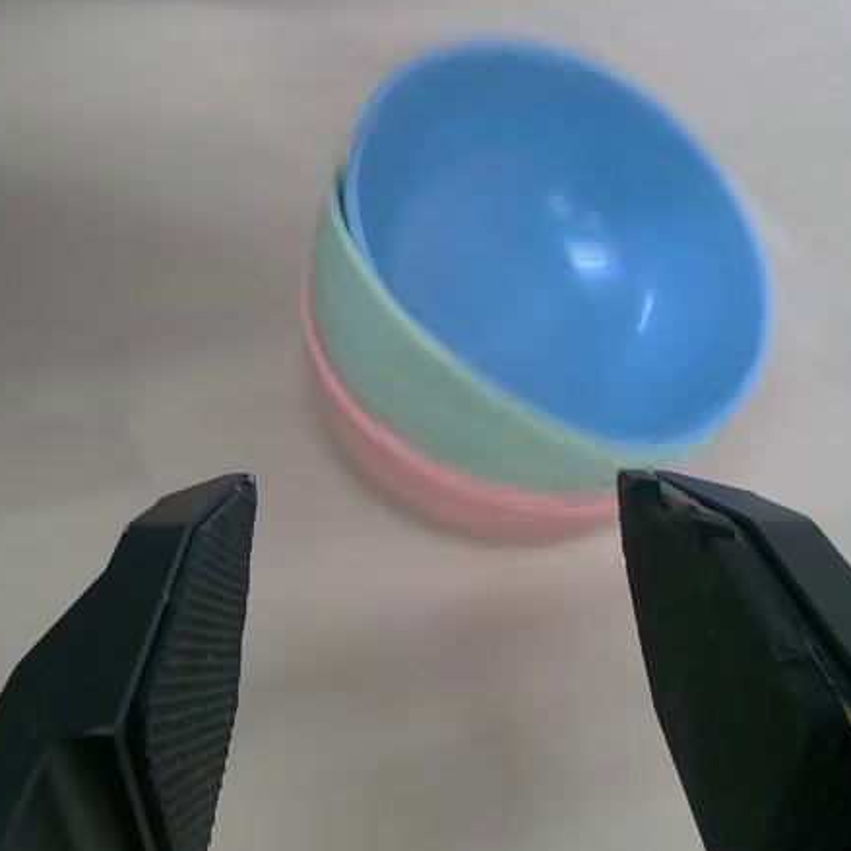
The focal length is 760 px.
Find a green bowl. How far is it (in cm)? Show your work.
Position in the image: (398, 369)
Opposite edges: (315, 262), (601, 490)
Span in the image = √((601 − 315)² + (490 − 262)²) = 366 px
True span ≈ 10.0 cm
Distance = focal length × true span ÷ span in the image = 760 × 10.0 ÷ 366 = 20.8 cm
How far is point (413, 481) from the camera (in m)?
0.257
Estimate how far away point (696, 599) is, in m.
0.076
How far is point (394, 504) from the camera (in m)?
0.250
